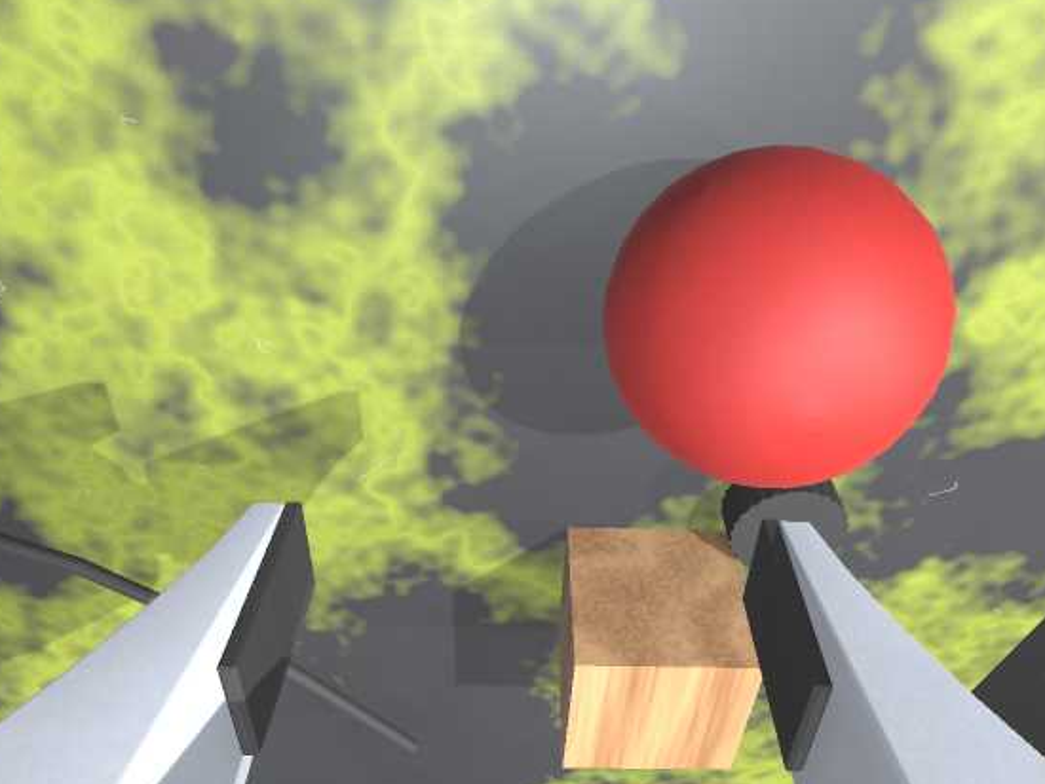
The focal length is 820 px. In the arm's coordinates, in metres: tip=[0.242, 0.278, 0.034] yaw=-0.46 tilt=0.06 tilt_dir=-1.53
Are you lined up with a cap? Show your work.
Cap: at (785, 507)
Where the gripper would land: (529, 215)
Error right in the image ≈ 0.073 m
Error up in the image ≈ -0.077 m
Image right, in the arm's axes = (cos(yaw), sin(yaw)) = (cos(-0.46), sin(-0.46)) = (0.896, -0.444)
Image up, in the arm's axes = (-sin(yaw), cos(yaw)) = (0.444, 0.896)
Move = error right * image right + error up * image up = 0.073 * (0.896, -0.444) + (-0.077) * (0.444, 0.896) = (0.031, -0.101) m
Target = tip + move = (0.242, 0.278) + (0.031, -0.101) = (0.273, 0.177) m
Length of the move = sqrt(0.031^2 + (-0.101)^2) = 0.106 m
Lined up (within 0.02 m)? 0.106 >= 0.02, so no
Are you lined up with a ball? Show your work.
Ball: at (778, 316)
Where the gripper would land: (529, 215)
Error right in the image ≈ 0.039 m
Error up in the image ≈ 0.011 m (as if seen from straight overhead; perspective puts the point's pixel below the landing spot)
Image right, in the arm's axes = (cos(yaw), sin(yaw)) = (cos(-0.46), sin(-0.46)) = (0.896, -0.444)
Image up, in the arm's axes = (-sin(yaw), cos(yaw)) = (0.444, 0.896)
Move = error right * image right + error up * image up = 0.039 * (0.896, -0.444) + 0.011 * (0.444, 0.896) = (0.040, -0.007) m
Target = tip + move = (0.242, 0.278) + (0.040, -0.007) = (0.282, 0.271) m
Length of the move = sqrt(0.040^2 + (-0.007)^2) = 0.041 m
Lined up (within 0.02 m)? 0.041 >= 0.02, so no
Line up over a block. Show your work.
Block: at (652, 650)
Where the gripper would land: (529, 215)
Error right in the image ≈ 0.035 m
Error up in the image ≈ -0.099 m
Image right, in the arm's axes = (cos(yaw), sin(yaw)) = (cos(-0.46), sin(-0.46)) = (0.896, -0.444)
Image up, in the arm's axes = (-sin(yaw), cos(yaw)) = (0.444, 0.896)
Move = error right * image right + error up * image up = 0.035 * (0.896, -0.444) + (-0.099) * (0.444, 0.896) = (-0.013, -0.104) m
Target = tip + move = (0.242, 0.278) + (-0.013, -0.104) = (0.229, 0.174) m
Length of the move = sqrt((-0.013)^2 + (-0.104)^2) = 0.105 m
Lined up before the move (within 0.02 m)? 0.105 >= 0.02, so no
